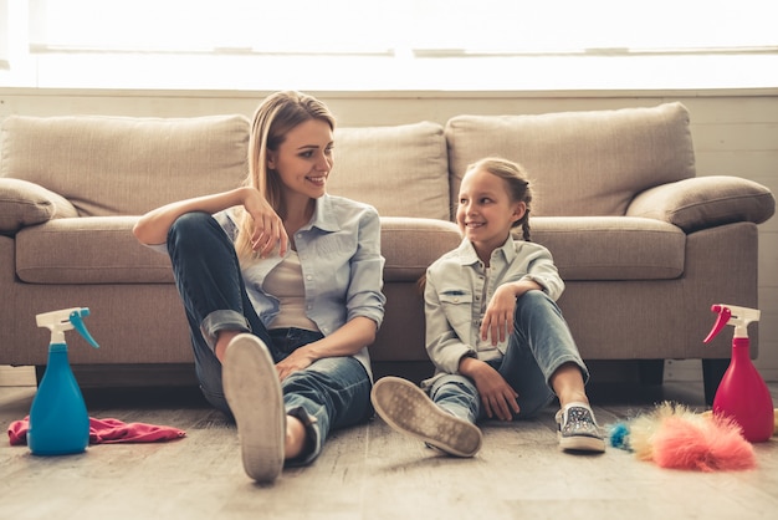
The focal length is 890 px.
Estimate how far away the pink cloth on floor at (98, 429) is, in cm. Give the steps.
Edge pixels: (7, 433), (184, 431)
Real size ≈ 35.6 cm
Apparent size = sqrt((184 - 7)^2 + (433 - 431)^2) = 177 px
Depth = focal length * real size / apparent size = 890 * 35.6 / 177 = 179.0 cm
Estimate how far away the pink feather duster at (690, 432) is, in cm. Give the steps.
Edge pixels: (610, 428), (755, 461)
Real size ≈ 25.4 cm
Apparent size = sqrt((755 - 610)^2 + (461 - 428)^2) = 149 px
Depth = focal length * real size / apparent size = 890 * 25.4 / 149 = 151.7 cm
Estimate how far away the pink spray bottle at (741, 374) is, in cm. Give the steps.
Edge pixels: (731, 305), (749, 441)
Real size ≈ 27.5 cm
Apparent size = sqrt((749 - 731)^2 + (441 - 305)^2) = 137 px
Depth = focal length * real size / apparent size = 890 * 27.5 / 137 = 178.6 cm
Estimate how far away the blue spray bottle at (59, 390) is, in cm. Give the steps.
Edge pixels: (69, 308), (58, 455)
Real size ≈ 27.3 cm
Apparent size = sqrt((69 - 58)^2 + (455 - 308)^2) = 147 px
Depth = focal length * real size / apparent size = 890 * 27.3 / 147 = 165.3 cm
